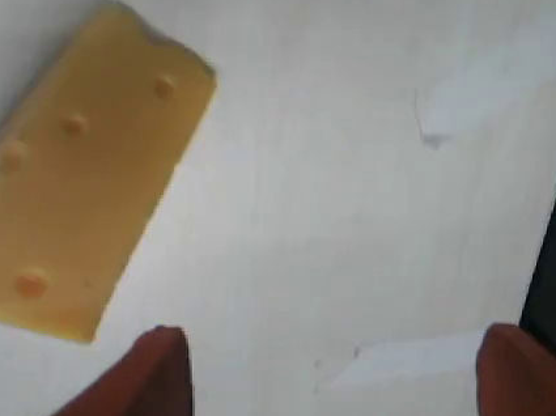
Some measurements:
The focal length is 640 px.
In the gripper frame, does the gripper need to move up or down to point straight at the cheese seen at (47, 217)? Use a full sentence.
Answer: To aim directly at the cheese seen at (47, 217), the end effector must shift, in its own frame, up.
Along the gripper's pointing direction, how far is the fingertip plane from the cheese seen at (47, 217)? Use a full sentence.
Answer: The remaining forward travel before the fingers are even with the cheese seen at (47, 217) is 2.3 centimetres.
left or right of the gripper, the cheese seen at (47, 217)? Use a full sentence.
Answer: Compared with the jaws, the cheese seen at (47, 217) is off to the left.
